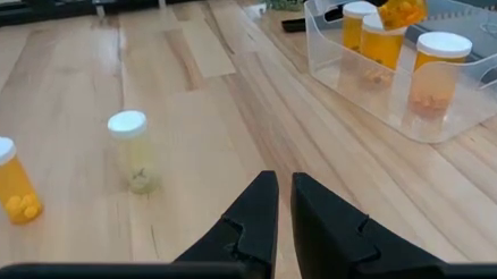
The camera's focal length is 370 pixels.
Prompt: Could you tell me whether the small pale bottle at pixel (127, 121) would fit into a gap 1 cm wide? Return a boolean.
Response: False

